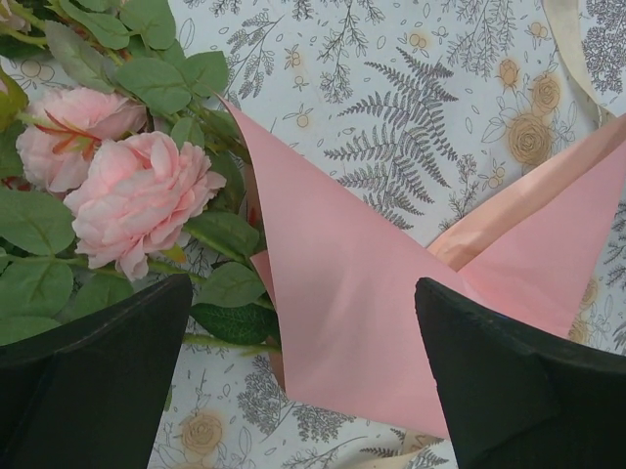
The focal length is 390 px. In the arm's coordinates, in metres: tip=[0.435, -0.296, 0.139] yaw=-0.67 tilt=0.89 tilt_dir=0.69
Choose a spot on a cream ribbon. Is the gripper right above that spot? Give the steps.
Cream ribbon: pixel (570, 48)
Spot straight below the gripper: (286, 276)
Gap right in the image: about 0.253 m
Gap up in the image: about 0.172 m
Image right, in the arm's axes = (cos(yaw), sin(yaw)) = (cos(-0.67), sin(-0.67)) = (0.784, -0.621)
Image up, in the arm's axes = (-sin(yaw), cos(yaw)) = (0.621, 0.784)
Move = gap right * image right + gap up * image up = 0.253 * (0.784, -0.621) + 0.172 * (0.621, 0.784) = (0.305, -0.022) m
Goal = tip + move = (0.435, -0.296) + (0.305, -0.022) = (0.740, -0.318) m
Length of the move = sqrt(0.305^2 + (-0.022)^2) = 0.306 m
Lined up (within 0.02 m)? 0.306 >= 0.02, so no
